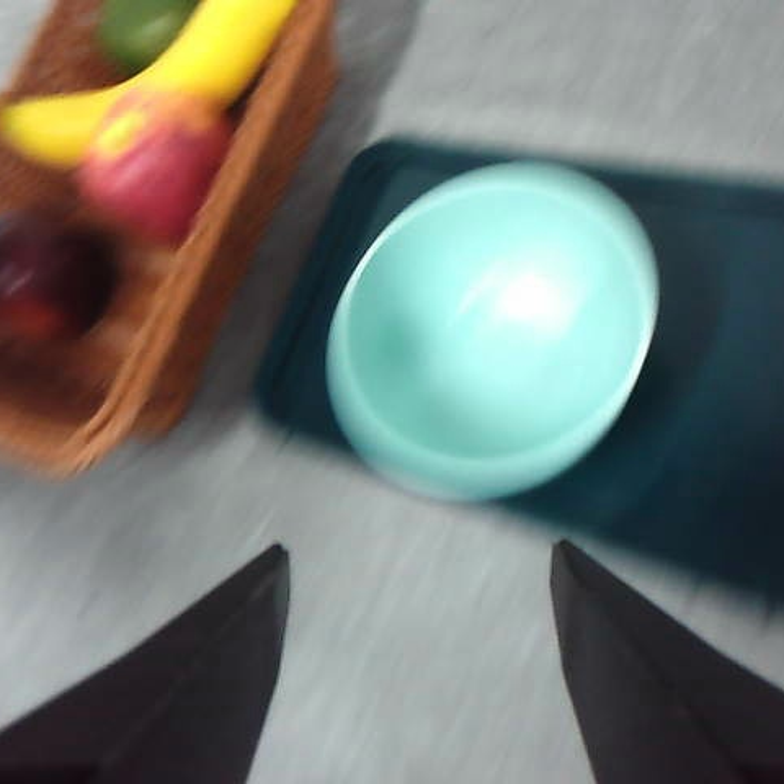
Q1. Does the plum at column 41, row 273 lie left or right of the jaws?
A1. Left

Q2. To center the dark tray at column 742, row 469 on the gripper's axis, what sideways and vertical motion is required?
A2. Right by 4.7 inches and down by 2.2 inches

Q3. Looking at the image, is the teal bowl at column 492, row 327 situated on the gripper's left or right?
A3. Right

